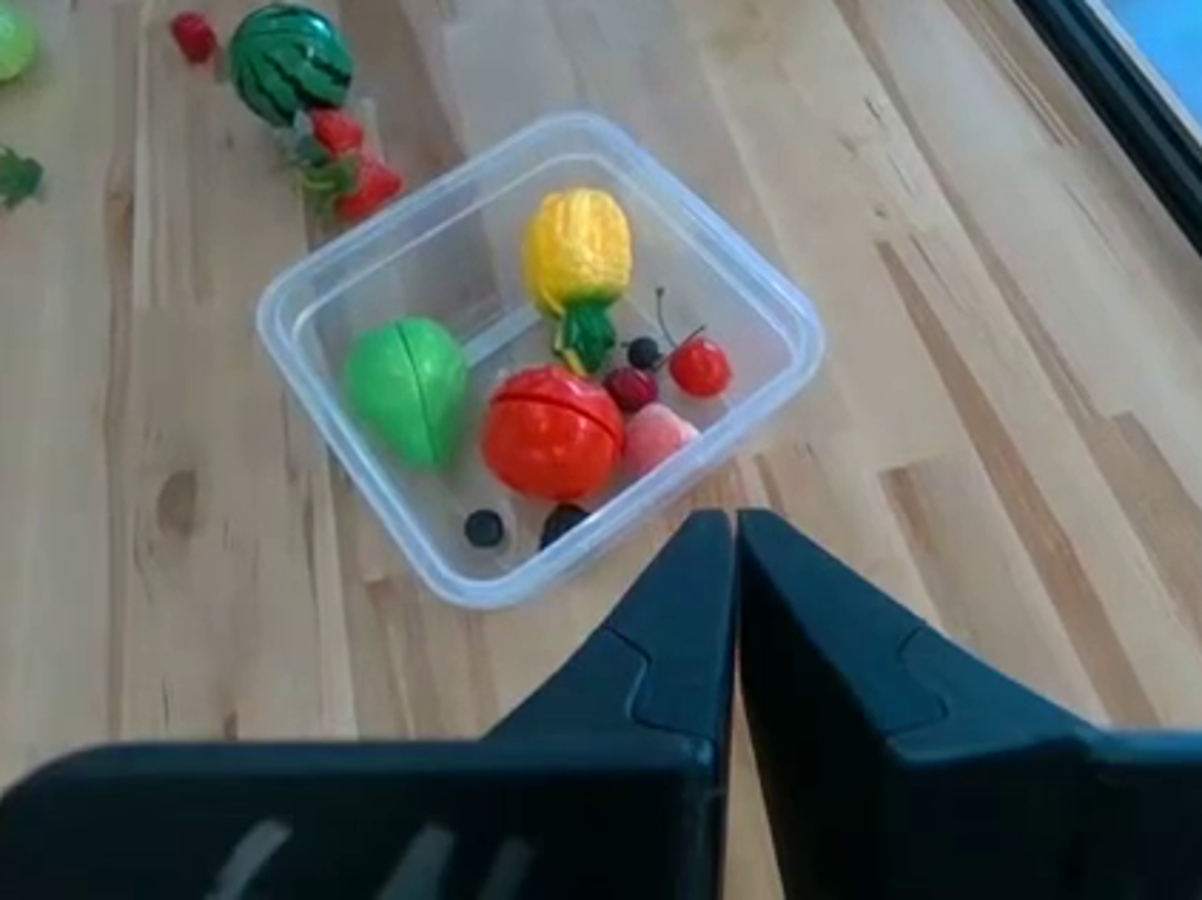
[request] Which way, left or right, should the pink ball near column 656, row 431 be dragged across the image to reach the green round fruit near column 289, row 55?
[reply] left
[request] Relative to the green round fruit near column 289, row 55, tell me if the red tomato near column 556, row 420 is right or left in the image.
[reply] right
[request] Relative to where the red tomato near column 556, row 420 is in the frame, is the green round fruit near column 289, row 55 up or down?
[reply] up
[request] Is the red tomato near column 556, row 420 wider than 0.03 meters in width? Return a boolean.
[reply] true
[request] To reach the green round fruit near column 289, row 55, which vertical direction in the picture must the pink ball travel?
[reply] up
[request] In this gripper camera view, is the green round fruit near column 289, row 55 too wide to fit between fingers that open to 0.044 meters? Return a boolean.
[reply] true
